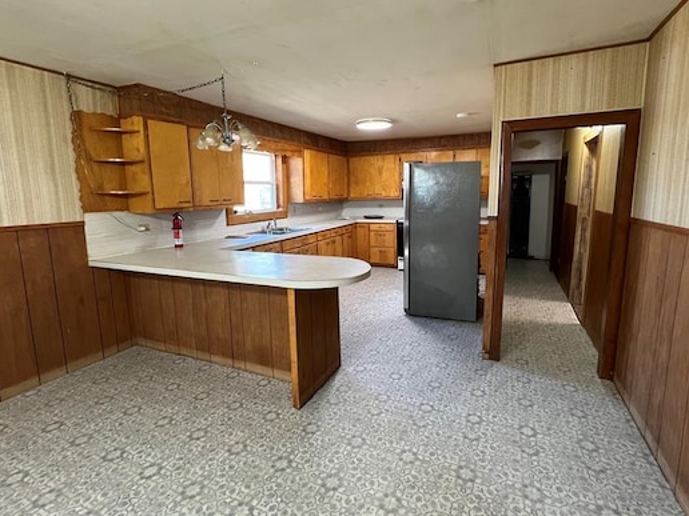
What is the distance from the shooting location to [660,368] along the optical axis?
1839mm

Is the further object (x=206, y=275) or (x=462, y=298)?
(x=462, y=298)

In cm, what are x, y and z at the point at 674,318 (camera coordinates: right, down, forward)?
(169, 30, 170)

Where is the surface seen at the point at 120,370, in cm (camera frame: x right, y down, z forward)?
(-185, 92, 304)

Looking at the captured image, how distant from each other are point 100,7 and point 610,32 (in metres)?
2.88

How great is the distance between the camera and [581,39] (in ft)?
6.77

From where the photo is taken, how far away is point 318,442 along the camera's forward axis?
2.09m

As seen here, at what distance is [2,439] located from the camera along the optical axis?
225cm

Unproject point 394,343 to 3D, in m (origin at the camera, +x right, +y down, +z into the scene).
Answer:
(0.49, 0.81, 3.34)

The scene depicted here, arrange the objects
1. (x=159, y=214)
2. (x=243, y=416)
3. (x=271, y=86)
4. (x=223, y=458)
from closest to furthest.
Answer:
(x=223, y=458), (x=243, y=416), (x=271, y=86), (x=159, y=214)

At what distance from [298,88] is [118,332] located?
2.80m

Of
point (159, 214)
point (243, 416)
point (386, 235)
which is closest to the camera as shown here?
point (243, 416)

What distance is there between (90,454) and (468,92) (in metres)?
3.98

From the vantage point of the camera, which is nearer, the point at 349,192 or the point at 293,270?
the point at 293,270

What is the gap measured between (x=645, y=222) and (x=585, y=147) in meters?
2.44

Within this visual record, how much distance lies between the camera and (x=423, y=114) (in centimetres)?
420

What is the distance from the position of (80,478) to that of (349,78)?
3.13m

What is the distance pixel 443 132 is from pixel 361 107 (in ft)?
7.59

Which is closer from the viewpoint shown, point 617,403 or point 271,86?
point 617,403

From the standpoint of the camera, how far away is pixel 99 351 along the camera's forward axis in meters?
3.21

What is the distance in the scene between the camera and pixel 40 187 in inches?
108

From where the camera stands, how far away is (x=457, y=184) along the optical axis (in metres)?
3.64

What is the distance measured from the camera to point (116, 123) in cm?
312
